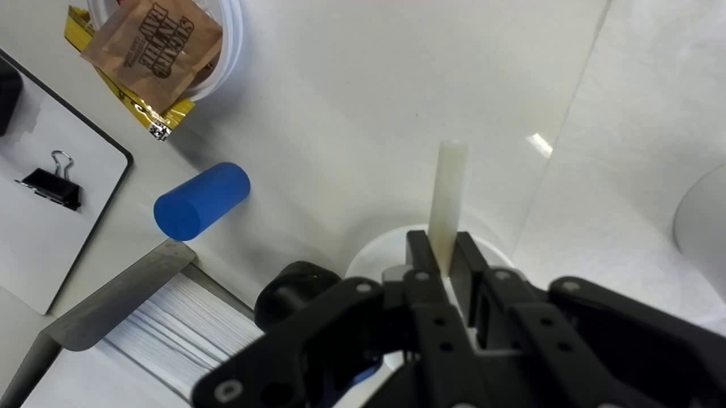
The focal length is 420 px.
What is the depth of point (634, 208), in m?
0.240
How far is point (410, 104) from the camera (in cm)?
24.6
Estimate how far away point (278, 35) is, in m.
0.247
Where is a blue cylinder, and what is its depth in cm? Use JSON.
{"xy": [195, 204], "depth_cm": 23.5}
